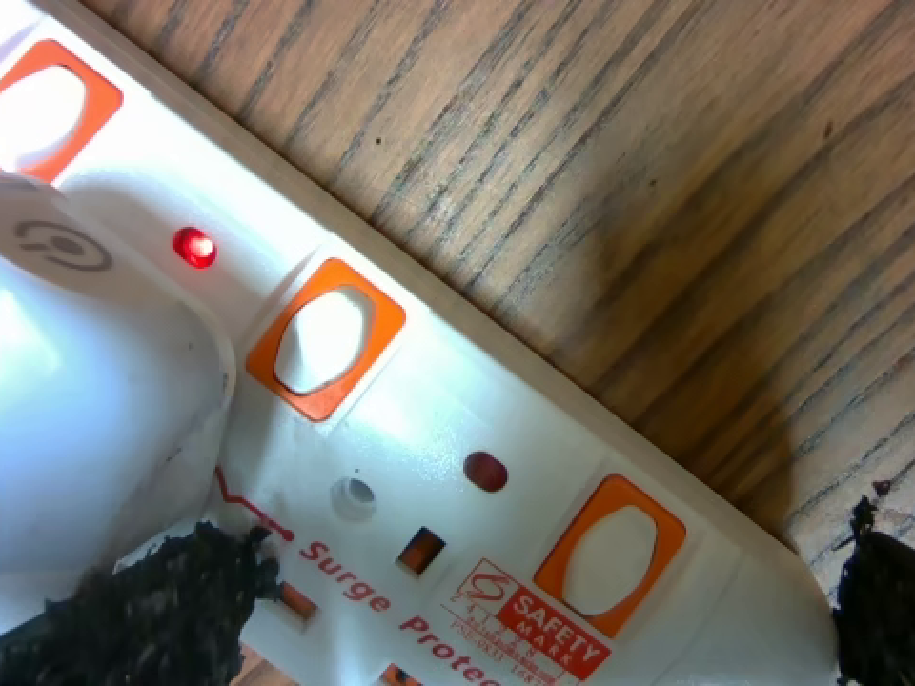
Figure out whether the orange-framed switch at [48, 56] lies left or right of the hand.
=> left
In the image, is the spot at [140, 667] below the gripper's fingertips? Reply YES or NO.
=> YES
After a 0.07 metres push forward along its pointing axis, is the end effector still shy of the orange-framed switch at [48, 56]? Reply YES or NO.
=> NO
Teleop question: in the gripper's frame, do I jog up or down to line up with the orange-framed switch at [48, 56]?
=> up
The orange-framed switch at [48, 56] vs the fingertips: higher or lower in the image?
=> higher
